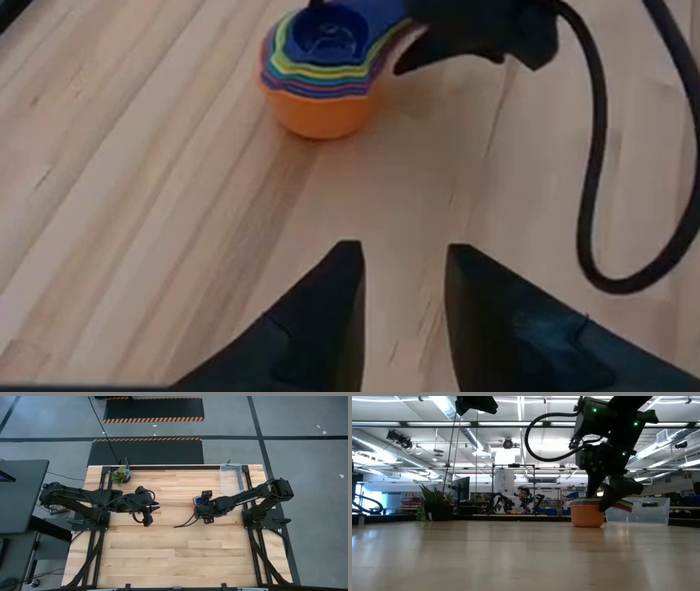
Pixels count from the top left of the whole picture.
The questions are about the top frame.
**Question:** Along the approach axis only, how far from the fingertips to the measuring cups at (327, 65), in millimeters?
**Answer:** About 288 millimeters along the axis.

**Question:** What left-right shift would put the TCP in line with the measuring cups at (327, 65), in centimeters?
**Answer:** About 3.2 centimeters left, I think.

